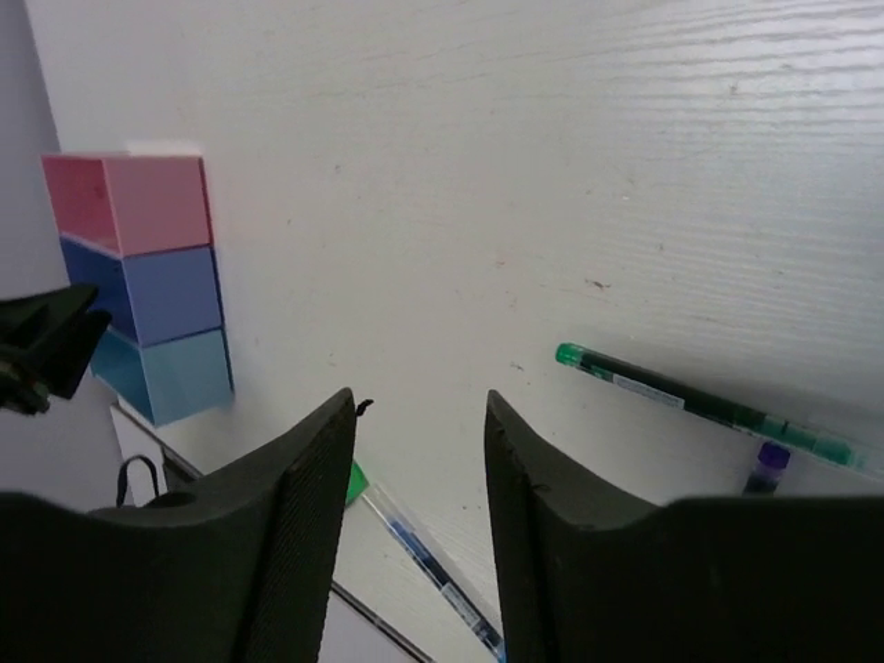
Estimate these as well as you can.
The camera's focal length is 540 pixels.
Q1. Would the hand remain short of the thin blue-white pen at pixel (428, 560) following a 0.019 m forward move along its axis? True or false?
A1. true

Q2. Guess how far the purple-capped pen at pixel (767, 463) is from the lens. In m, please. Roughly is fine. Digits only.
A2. 0.20

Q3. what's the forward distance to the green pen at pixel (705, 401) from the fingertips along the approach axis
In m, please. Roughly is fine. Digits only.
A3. 0.03

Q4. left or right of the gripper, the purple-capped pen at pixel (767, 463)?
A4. right

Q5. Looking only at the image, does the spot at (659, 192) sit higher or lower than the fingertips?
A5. higher

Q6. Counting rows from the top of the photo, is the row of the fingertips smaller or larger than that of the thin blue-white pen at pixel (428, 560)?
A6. smaller

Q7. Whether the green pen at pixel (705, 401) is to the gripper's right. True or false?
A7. true

